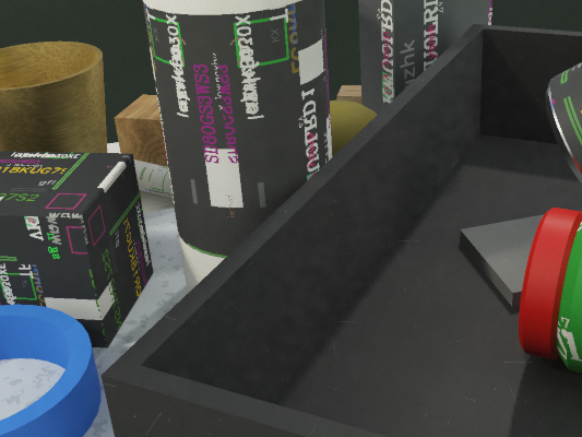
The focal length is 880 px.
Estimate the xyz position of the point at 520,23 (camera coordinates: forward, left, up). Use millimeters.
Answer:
(957, -252, 214)

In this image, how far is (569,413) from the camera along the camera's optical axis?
0.342m

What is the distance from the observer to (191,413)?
257 millimetres

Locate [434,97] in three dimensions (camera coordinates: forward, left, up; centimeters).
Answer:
(48.4, -7.9, 6.7)

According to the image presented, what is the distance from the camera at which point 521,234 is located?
0.450 meters

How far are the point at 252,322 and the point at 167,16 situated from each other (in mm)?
125

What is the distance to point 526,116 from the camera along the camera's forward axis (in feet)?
1.842

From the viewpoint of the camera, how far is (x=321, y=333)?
15.60 inches

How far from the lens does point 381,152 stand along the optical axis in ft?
1.397

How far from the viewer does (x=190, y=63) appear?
35.2 cm

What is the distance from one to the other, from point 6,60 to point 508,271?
30.3 centimetres

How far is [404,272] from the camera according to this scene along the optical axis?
44.0 cm

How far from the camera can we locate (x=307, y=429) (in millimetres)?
240

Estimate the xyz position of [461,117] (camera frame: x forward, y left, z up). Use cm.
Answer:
(53.8, -10.5, 6.2)
